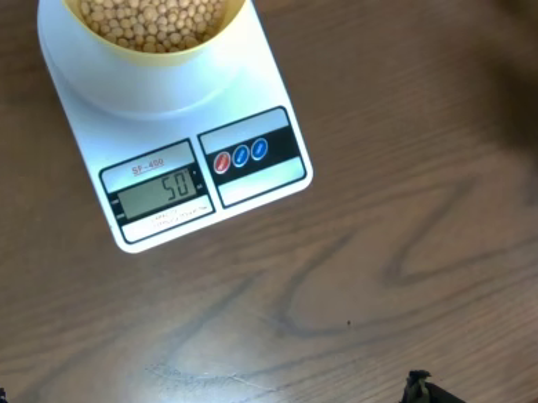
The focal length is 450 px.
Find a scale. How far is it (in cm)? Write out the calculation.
Position in the image: (189, 137)
Endpoints: (73, 133), (272, 57)
Size in pixels = sqrt((272 - 73)**2 + (133 - 57)**2) = 213 px
Physical size ~ 15.1 cm
Distance from the camera = focal length * physical size / size in pixels = 450 * 15.1 / 213 = 31.9 cm
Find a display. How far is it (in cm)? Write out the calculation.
Position in the image: (170, 188)
Endpoints: (123, 206), (190, 181)
Size in pixels = sqrt((190 - 123)**2 + (206 - 181)**2) = 72 px
Physical size ~ 5.0 cm
Distance from the camera = focal length * physical size / size in pixels = 450 * 5.0 / 72 = 31.2 cm
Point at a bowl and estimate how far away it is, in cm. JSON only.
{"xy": [140, 57], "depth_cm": 25.7}
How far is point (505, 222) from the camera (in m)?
0.36
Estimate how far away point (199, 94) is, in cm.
30.1
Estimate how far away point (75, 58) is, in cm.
28.9
